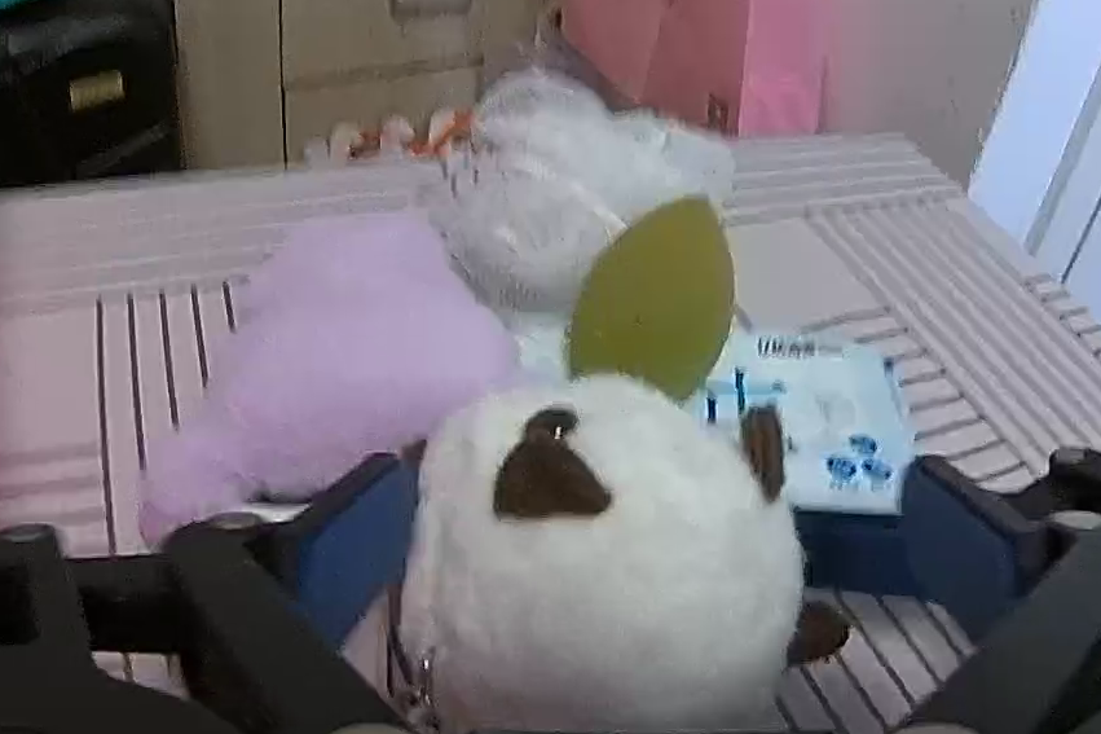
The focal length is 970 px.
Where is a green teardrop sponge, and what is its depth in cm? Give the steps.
Position in the image: (656, 307)
Edges: (587, 274), (735, 311)
Span in pixels = √((735 − 587)² + (311 − 274)²) = 153 px
Physical span ≈ 4.1 cm
Distance = focal length × physical span ÷ span in pixels = 970 × 4.1 ÷ 153 = 26.0 cm
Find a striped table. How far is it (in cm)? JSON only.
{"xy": [960, 275], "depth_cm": 36.0}
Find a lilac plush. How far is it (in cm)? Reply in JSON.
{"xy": [352, 365], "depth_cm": 21.4}
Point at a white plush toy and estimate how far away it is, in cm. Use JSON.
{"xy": [611, 572], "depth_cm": 14.8}
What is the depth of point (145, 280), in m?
0.27
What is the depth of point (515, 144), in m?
0.26
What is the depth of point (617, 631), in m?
0.15
